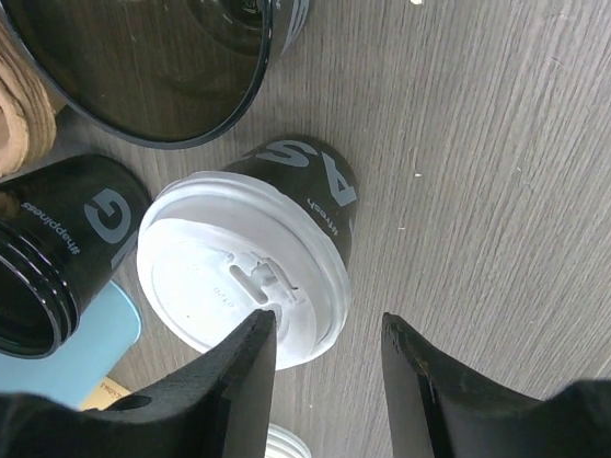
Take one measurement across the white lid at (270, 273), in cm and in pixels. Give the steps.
Actual span ≈ 8.1 cm
Edges: (140, 244), (349, 292)
Apparent span = √((349 − 140)² + (292 − 244)²) = 214 px
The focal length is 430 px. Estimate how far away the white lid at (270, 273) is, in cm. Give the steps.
Depth = focal length × actual span / apparent span = 430 × 8.1 / 214 = 16.3 cm
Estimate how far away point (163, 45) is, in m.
0.216
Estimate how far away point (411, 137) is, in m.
0.216
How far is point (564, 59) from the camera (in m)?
0.180
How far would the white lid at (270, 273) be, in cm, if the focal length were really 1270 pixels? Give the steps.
Depth = focal length × actual span / apparent span = 1270 × 8.1 / 214 = 48.1 cm
